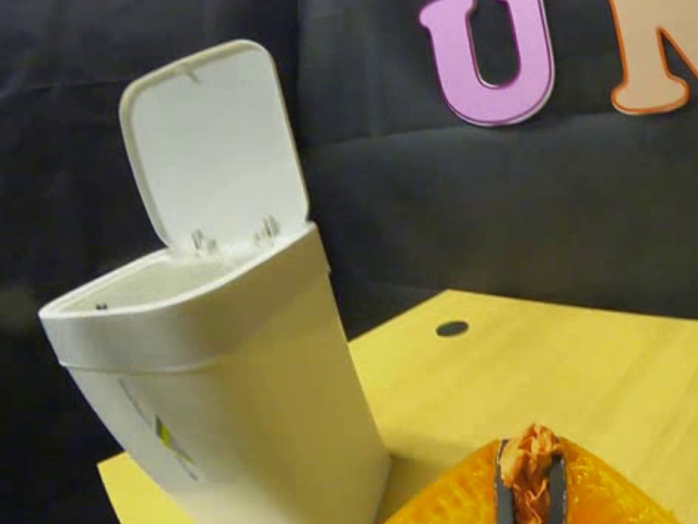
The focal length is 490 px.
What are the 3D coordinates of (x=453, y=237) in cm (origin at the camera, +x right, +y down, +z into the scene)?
(21.8, -6.0, 100.7)

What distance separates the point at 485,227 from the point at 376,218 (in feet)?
1.13

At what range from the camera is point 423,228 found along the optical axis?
107.4cm

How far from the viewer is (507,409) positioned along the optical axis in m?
0.52

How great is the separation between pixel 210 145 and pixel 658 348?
1.979 ft

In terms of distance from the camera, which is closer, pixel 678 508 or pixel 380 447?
pixel 678 508

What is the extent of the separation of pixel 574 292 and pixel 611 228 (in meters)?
0.16

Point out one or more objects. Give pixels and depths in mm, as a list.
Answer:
- white bin [222, 398]: 277 mm

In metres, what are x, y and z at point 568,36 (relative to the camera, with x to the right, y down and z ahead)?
(0.323, -0.425, 0.656)

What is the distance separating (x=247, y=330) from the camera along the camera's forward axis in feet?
0.95

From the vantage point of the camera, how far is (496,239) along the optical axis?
2.995 feet

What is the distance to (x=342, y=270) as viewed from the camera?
1407 millimetres

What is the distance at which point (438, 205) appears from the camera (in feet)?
3.32

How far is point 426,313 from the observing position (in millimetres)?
899

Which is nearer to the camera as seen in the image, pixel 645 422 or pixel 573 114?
pixel 645 422

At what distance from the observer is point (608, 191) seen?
688mm

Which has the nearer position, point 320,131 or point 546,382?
point 546,382

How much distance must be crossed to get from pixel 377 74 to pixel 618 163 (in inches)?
24.20
